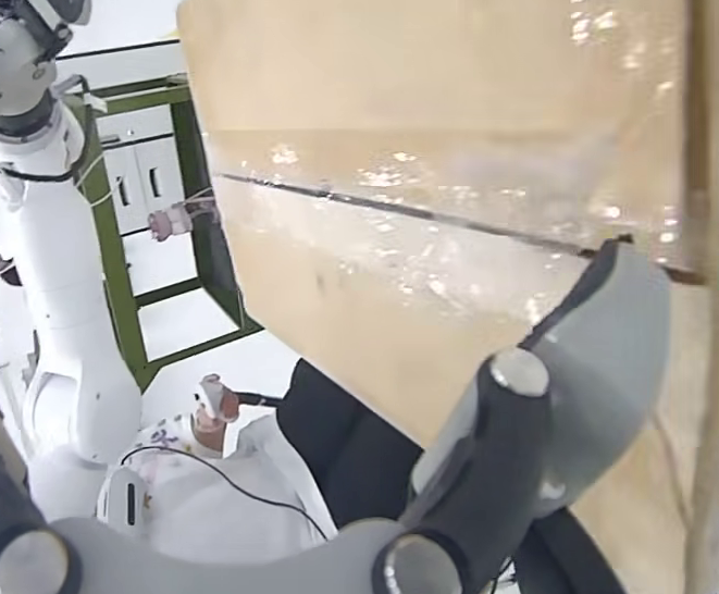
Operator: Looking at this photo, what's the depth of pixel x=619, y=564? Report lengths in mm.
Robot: I'd estimate 193 mm.
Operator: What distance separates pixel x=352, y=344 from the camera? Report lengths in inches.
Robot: 11.1 in or so.
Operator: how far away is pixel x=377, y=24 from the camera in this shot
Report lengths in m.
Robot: Depth: 0.175 m.
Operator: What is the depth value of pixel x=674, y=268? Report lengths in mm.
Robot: 139 mm, roughly.
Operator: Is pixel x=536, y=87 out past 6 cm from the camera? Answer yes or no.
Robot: yes
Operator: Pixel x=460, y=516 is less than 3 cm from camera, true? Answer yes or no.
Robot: no
